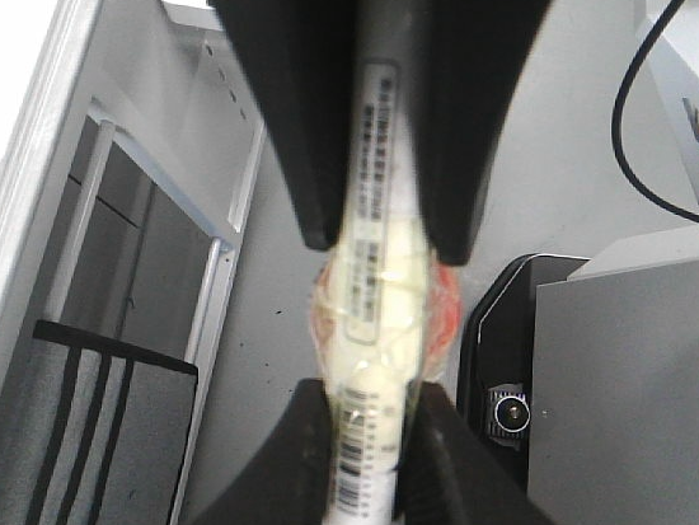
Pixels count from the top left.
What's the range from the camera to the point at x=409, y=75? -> It's roughly 9.0 cm from the lens.
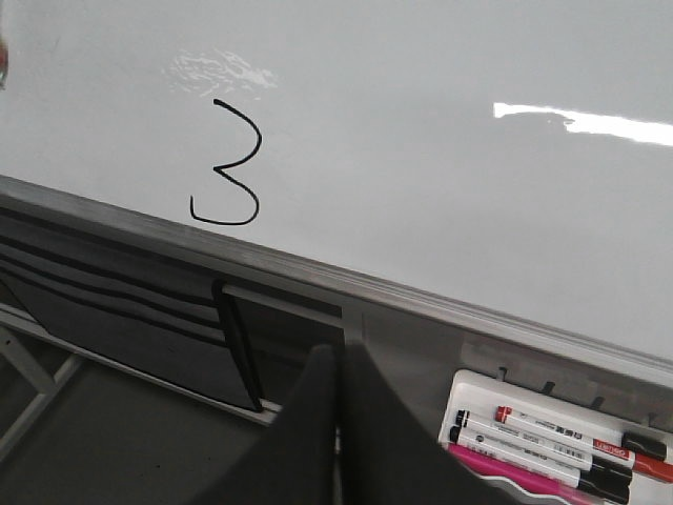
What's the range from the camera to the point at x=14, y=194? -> It's roughly 48.3 cm from the lens.
